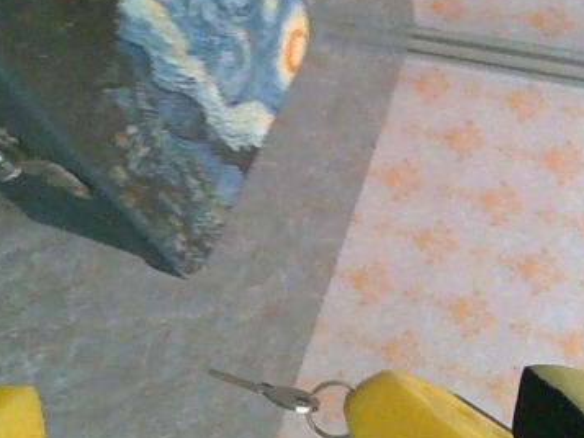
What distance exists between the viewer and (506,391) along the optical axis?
740mm

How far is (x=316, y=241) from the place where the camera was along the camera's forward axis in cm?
66.3

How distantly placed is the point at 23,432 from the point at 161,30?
124 mm

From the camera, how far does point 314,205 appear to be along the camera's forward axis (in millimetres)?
624

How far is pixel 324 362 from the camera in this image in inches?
31.34

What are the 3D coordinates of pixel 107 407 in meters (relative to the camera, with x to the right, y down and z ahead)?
(-0.103, 0.104, 0.363)

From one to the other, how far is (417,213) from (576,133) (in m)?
0.221

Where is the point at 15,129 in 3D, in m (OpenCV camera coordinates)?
(-0.070, -0.023, 0.160)

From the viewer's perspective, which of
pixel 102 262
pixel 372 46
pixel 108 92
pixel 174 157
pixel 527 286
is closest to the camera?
pixel 108 92

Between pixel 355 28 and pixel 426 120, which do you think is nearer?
pixel 355 28

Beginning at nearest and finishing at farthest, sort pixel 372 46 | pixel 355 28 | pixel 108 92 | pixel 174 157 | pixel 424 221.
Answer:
pixel 108 92 → pixel 174 157 → pixel 355 28 → pixel 372 46 → pixel 424 221

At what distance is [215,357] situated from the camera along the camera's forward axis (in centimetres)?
49.2

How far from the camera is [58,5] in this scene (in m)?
0.142

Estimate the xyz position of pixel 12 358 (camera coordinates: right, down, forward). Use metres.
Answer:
(-0.120, 0.060, 0.277)

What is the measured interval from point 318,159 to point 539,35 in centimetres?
40.1

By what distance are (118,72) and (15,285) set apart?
13.5 cm

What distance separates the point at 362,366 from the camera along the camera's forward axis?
2.571 feet

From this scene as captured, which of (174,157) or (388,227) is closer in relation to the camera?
(174,157)

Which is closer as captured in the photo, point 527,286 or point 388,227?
point 527,286

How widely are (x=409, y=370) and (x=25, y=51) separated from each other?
69.6 cm

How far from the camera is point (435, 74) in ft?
2.877

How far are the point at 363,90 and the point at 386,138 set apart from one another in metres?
0.199

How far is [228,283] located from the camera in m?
0.474
